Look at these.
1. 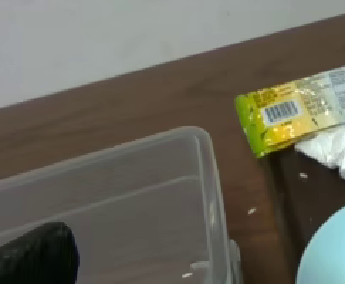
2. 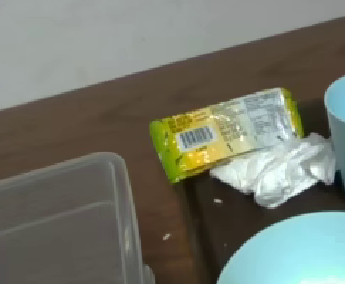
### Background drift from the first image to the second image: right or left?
Left

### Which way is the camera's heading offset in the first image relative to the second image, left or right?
Left

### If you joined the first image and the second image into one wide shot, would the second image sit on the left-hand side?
No

